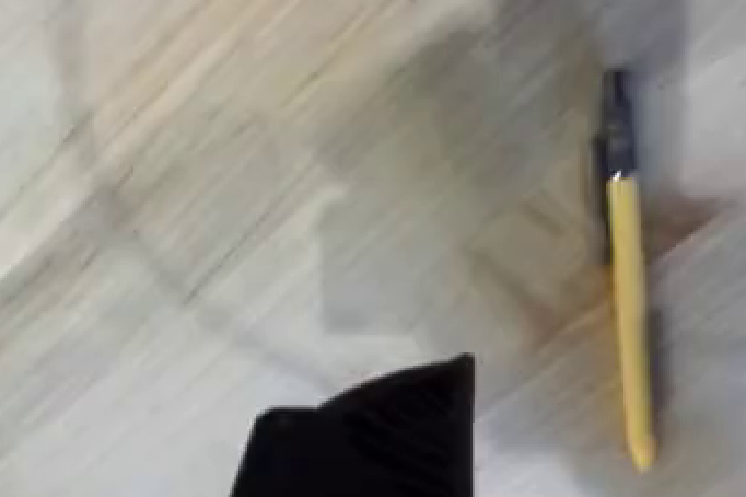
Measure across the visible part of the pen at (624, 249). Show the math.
Physical size ~ 14.5 cm
Edges: (607, 71), (646, 470)
Apparent size = sqrt((646 - 607)**2 + (470 - 71)**2) = 401 px
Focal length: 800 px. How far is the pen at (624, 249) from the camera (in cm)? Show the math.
Depth = focal length * physical size / apparent size = 800 * 14.5 / 401 = 28.9 cm
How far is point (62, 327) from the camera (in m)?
0.281
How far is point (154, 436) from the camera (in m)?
0.297
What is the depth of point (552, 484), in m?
0.310
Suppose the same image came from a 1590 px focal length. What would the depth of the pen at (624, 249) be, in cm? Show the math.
Depth = focal length * physical size / apparent size = 1590 * 14.5 / 401 = 57.5 cm
